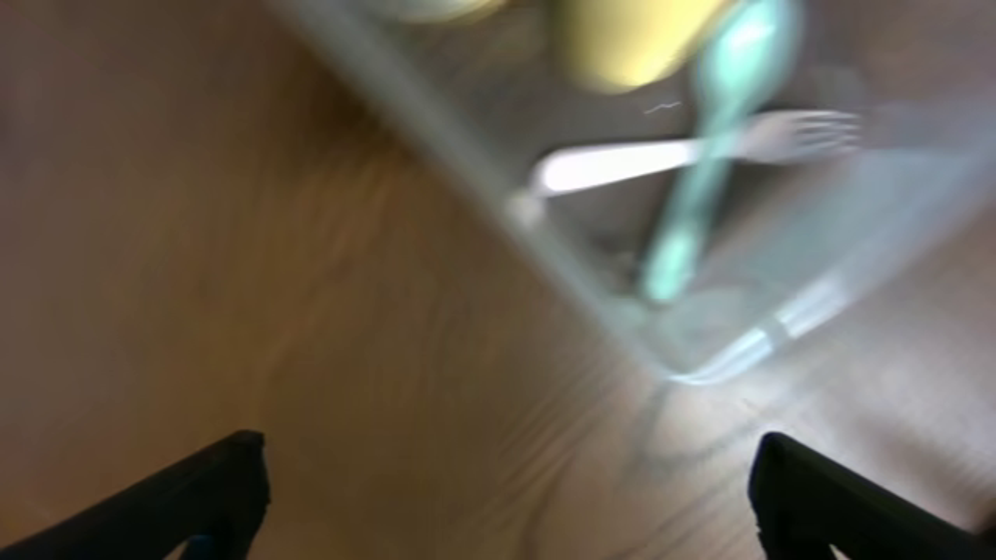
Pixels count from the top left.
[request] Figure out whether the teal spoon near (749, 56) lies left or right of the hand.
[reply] right
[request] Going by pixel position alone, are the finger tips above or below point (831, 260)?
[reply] below
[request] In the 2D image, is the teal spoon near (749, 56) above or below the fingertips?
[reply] above
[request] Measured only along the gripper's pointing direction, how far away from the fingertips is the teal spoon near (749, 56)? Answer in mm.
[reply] 214
